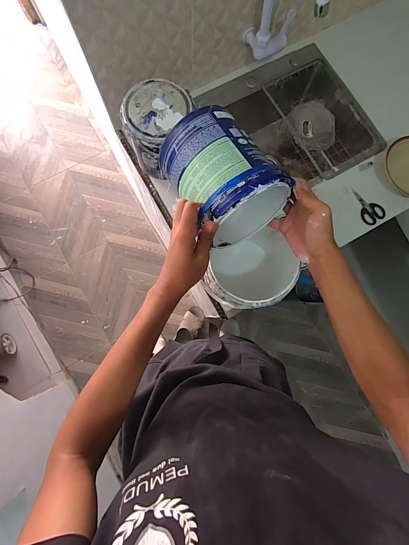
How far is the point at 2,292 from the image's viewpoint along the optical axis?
143.0cm

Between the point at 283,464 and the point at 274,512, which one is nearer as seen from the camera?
the point at 274,512

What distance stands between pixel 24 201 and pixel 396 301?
2.244 meters

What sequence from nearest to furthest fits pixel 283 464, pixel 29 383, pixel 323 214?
pixel 283 464
pixel 323 214
pixel 29 383

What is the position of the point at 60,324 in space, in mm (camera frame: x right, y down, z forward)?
(-781, 281, 1484)

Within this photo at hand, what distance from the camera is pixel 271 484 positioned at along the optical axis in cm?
23.9

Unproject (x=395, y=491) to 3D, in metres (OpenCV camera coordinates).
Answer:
(0.168, 0.194, 0.241)

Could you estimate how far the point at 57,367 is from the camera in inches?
55.62

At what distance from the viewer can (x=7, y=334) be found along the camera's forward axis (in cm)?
134.7

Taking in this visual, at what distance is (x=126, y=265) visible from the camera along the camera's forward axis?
5.072ft

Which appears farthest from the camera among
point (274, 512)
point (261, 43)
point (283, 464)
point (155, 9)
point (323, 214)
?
point (261, 43)

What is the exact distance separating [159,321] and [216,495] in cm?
20.3

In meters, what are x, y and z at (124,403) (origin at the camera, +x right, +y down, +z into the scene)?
(-0.105, 0.172, 0.358)

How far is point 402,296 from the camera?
1533 millimetres

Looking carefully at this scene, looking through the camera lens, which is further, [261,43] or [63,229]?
[63,229]

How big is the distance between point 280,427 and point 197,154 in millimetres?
381

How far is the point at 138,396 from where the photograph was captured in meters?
0.460

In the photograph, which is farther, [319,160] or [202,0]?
[319,160]

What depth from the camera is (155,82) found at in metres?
0.603

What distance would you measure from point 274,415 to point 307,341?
4.023 feet

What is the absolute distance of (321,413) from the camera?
4.834 ft

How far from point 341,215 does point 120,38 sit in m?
0.668

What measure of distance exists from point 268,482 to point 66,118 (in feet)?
7.020
